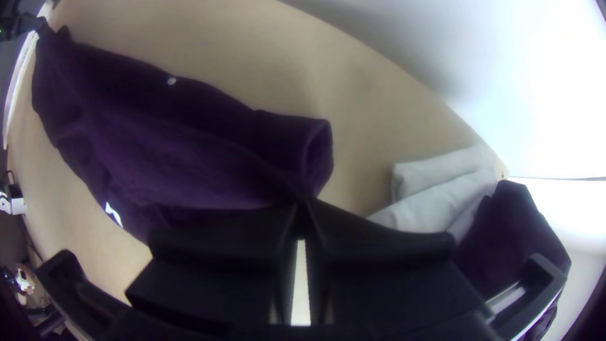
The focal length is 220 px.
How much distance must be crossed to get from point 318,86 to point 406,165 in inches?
4.88

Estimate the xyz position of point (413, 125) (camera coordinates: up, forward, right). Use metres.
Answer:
(0.023, 0.228, 0.128)

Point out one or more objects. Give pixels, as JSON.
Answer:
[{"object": "shirt", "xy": [182, 144]}]

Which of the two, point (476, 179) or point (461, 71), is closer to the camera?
point (476, 179)

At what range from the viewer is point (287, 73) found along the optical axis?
21.9cm

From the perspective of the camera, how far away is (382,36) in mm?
342

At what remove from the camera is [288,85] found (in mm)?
218

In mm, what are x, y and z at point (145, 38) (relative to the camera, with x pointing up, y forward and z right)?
(143, 206, -211)

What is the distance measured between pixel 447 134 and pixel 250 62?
0.822ft

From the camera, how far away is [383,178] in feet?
0.729

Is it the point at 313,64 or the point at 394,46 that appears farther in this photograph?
the point at 394,46

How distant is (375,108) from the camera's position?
22.5cm

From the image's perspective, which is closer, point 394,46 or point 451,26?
point 451,26

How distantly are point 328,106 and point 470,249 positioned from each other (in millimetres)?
198

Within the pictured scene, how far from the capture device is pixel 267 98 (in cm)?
21.6

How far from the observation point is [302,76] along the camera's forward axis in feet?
0.722

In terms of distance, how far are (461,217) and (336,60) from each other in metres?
0.211

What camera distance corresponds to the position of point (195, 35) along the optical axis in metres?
0.212
